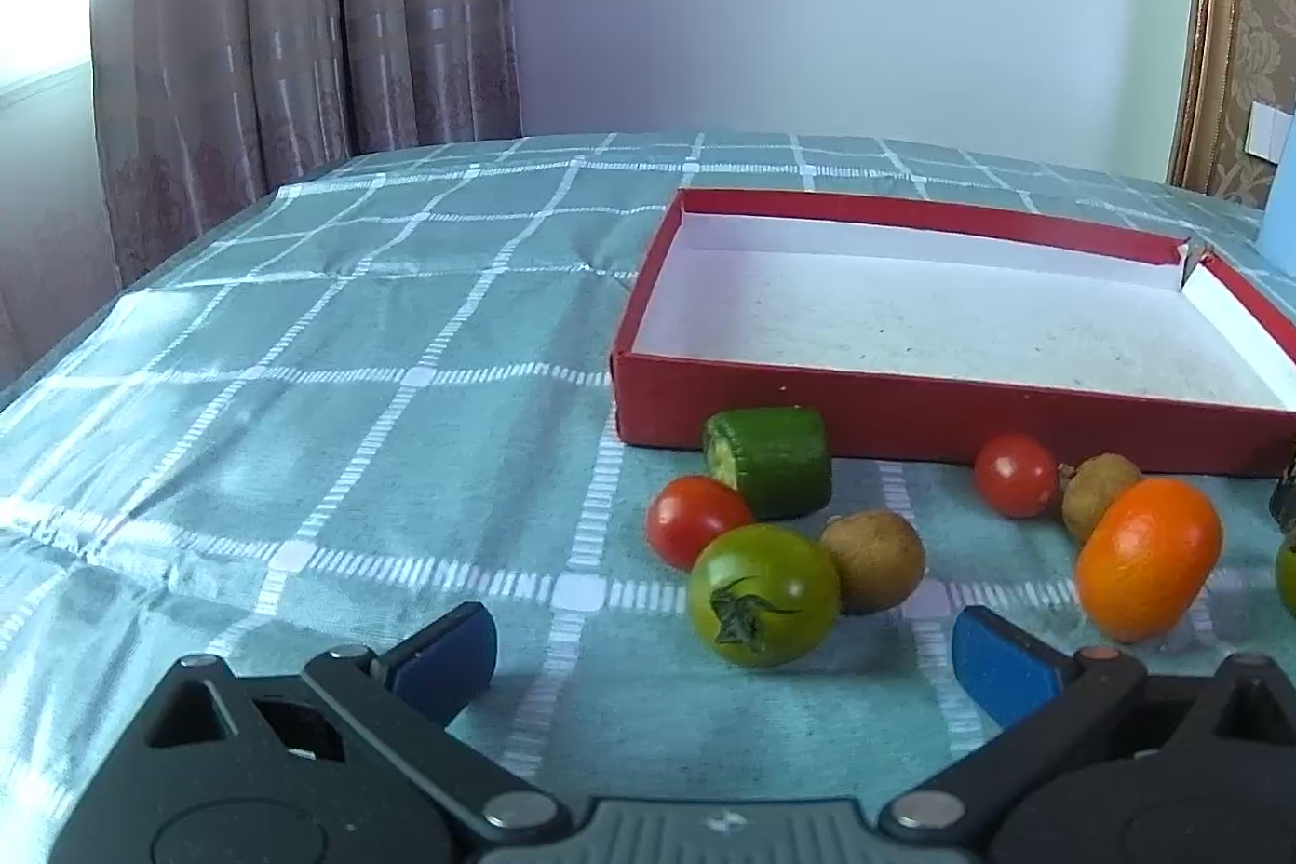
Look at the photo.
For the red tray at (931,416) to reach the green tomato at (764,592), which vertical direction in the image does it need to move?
Down
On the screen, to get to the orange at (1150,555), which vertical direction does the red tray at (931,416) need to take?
Down
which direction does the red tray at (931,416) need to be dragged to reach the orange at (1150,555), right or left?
Right
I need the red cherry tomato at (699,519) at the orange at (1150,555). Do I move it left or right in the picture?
Right
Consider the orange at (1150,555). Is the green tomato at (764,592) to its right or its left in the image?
Left
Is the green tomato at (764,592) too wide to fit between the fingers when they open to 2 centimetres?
Yep
